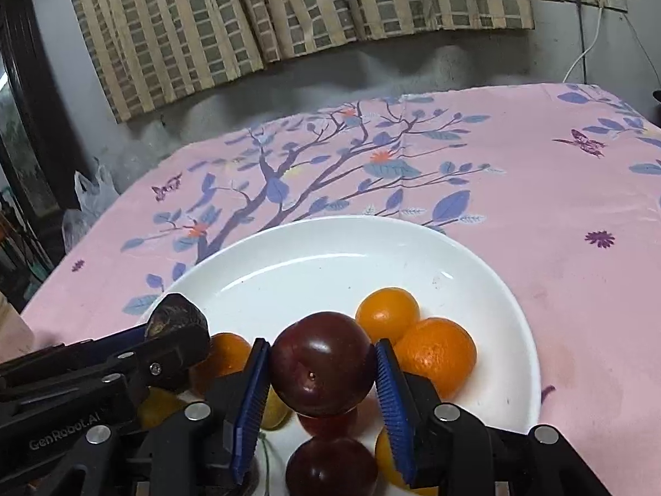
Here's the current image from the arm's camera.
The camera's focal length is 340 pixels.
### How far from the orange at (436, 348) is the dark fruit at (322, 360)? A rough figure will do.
Approx. 6 centimeters

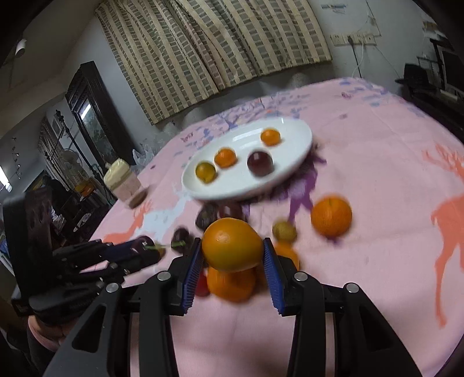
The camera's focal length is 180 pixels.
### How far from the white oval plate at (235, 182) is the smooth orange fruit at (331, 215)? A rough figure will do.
Approx. 18 centimeters

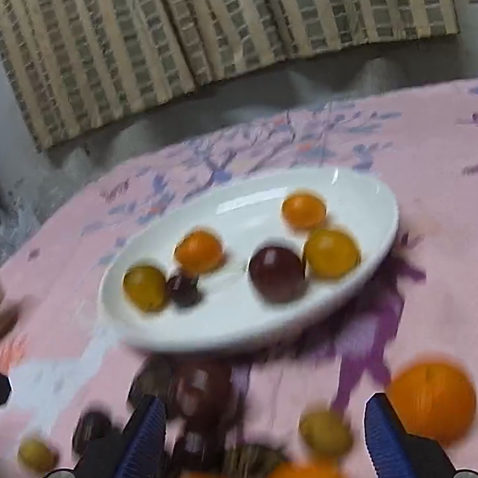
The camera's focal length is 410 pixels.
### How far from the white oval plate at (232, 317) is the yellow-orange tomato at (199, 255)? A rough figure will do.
Approx. 7 centimeters

